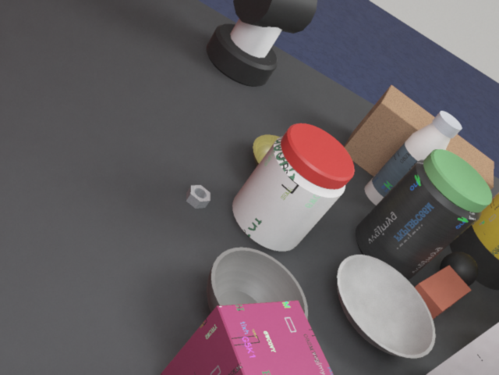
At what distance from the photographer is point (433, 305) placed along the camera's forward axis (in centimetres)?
55.3

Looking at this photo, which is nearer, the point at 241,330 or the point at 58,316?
the point at 241,330

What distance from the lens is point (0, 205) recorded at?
1.341 ft

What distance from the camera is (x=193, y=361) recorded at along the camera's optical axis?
33.7 centimetres

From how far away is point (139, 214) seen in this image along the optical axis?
18.60 inches

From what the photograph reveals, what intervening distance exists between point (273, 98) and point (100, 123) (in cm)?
27.7

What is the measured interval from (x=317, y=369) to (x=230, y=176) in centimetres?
28.1

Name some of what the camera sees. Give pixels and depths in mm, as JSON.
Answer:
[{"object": "jar", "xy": [423, 212], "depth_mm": 537}, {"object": "ball", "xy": [461, 266], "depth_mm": 616}]

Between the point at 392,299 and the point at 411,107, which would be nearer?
the point at 392,299

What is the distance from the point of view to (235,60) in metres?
0.70

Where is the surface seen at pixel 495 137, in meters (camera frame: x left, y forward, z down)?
(-1.693, 3.890, -0.346)

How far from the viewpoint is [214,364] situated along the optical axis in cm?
32.0

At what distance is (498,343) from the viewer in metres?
0.37

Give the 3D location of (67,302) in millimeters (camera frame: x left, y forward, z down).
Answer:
(123, 382, 78)

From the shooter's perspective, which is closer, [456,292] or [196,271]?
[196,271]

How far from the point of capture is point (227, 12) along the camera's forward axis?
3032 millimetres

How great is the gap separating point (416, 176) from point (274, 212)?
0.15 metres

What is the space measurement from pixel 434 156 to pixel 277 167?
0.546ft
